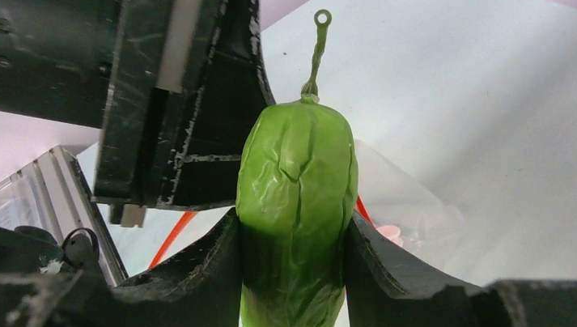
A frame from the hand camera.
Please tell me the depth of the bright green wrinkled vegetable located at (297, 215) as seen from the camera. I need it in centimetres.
Its depth is about 11.3 cm.
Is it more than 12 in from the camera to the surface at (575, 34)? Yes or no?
yes
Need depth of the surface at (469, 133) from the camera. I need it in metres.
Approximately 0.415 m.
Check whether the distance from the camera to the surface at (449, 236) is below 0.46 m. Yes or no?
yes
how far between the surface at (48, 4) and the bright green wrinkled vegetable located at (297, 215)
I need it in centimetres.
That's roughly 9.5 cm.
